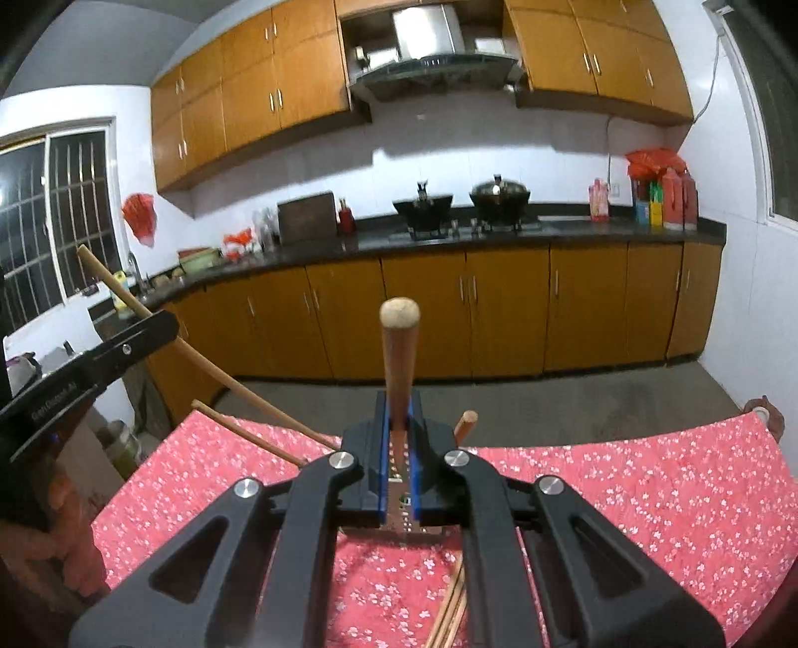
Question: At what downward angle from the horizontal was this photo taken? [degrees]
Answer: 24

